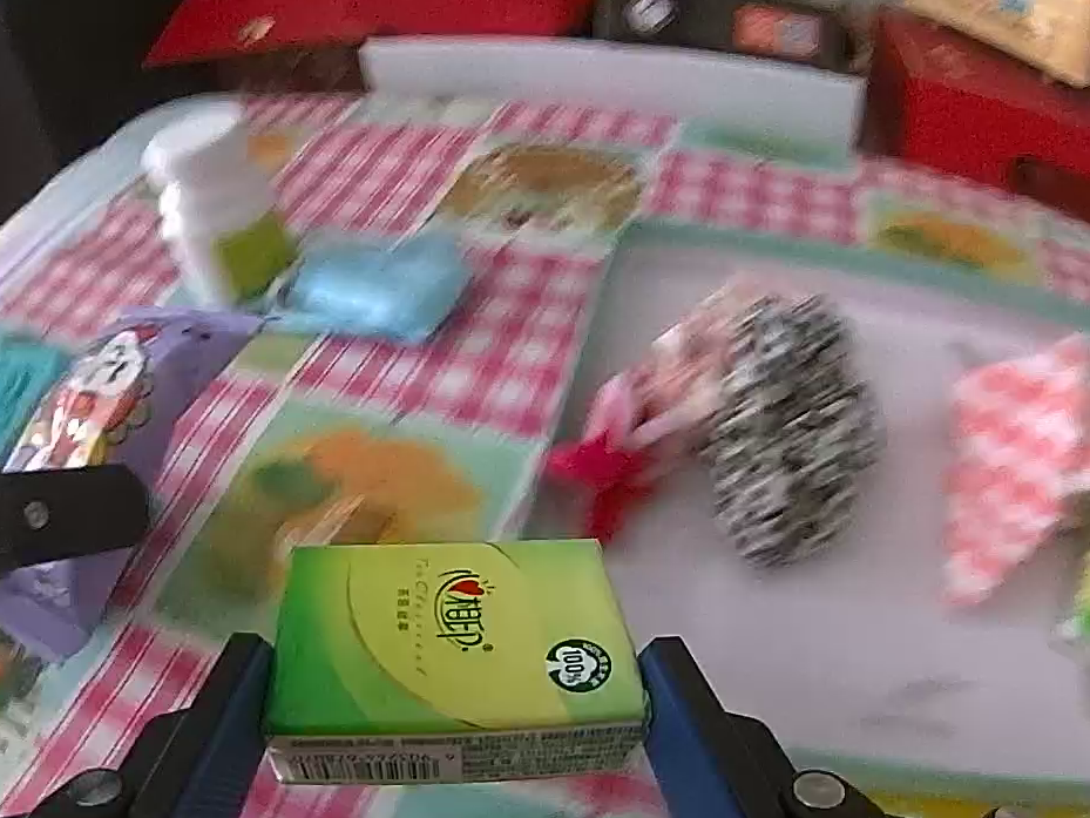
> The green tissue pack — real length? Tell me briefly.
Probably 58 millimetres.
